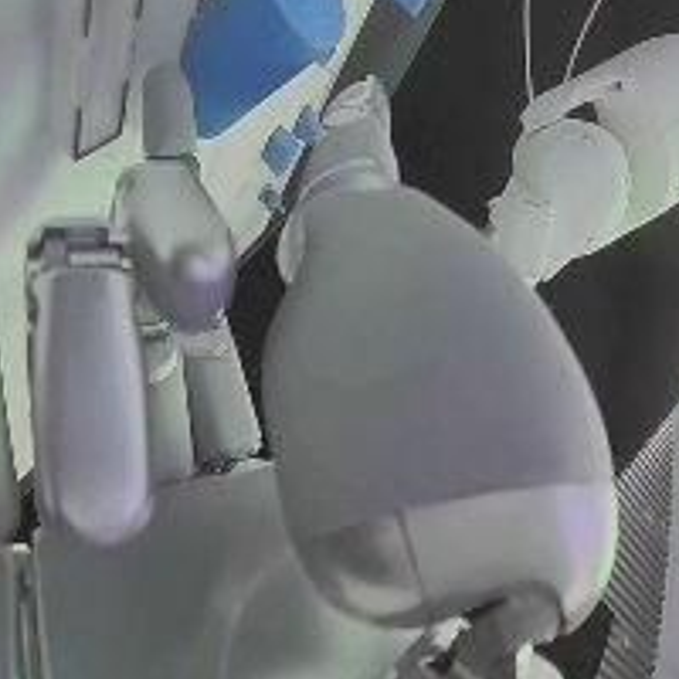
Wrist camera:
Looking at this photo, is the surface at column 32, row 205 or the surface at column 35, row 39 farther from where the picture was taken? The farther one is the surface at column 32, row 205.
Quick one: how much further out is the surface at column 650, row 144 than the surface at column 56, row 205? Roughly 16.6 centimetres.
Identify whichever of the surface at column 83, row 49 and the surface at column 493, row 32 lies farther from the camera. The surface at column 493, row 32, I'd say.
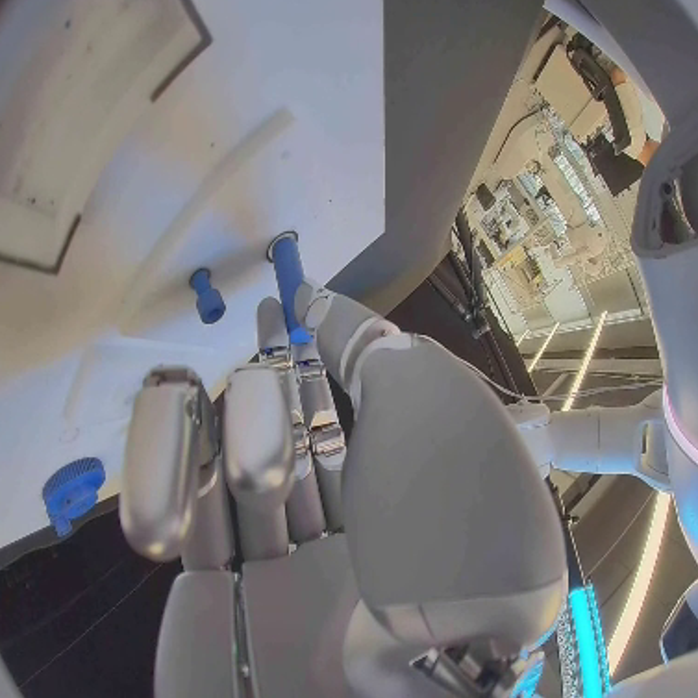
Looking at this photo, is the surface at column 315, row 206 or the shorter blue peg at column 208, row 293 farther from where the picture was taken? The farther one is the surface at column 315, row 206.
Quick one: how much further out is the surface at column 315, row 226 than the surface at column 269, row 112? Roughly 8.3 centimetres.
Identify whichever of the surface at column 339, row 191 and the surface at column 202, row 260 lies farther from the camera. The surface at column 339, row 191, I'd say.
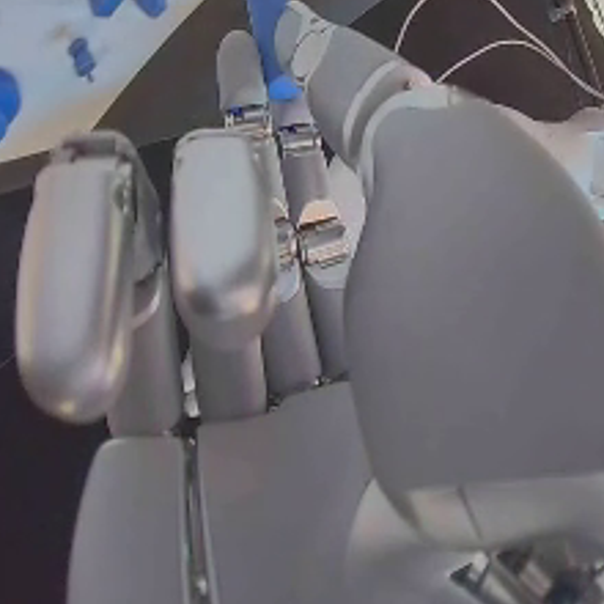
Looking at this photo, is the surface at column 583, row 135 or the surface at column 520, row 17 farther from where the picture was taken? The farther one is the surface at column 520, row 17.
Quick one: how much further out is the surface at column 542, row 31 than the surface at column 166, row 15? Roughly 24.6 centimetres.
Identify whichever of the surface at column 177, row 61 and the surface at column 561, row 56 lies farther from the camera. The surface at column 561, row 56, I'd say.
